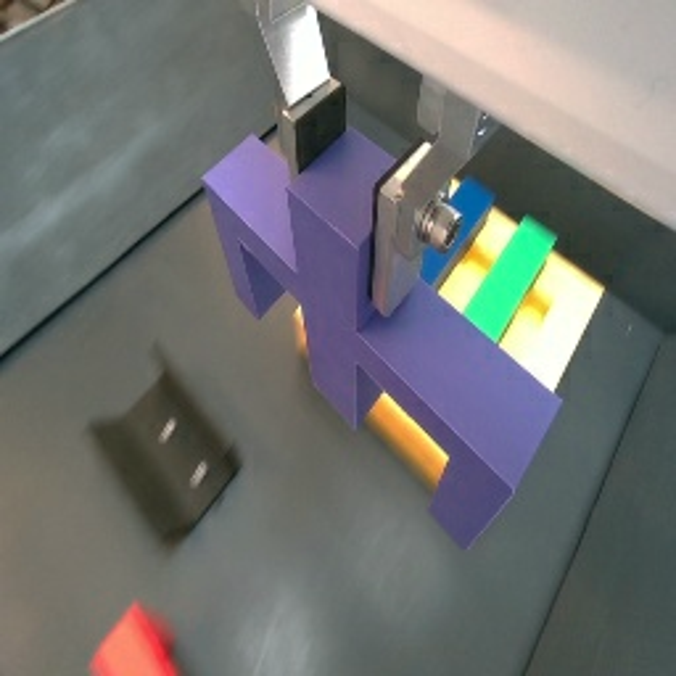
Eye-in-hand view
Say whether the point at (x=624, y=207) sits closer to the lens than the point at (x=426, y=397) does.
No
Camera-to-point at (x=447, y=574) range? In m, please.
0.371 m
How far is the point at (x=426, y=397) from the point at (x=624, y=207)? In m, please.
0.425 m
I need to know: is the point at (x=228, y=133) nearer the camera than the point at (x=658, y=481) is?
No
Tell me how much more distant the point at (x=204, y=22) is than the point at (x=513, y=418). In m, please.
0.423 m
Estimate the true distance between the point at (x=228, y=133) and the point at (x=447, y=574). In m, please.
0.499 m
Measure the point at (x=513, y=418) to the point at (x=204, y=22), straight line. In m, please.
0.593 m
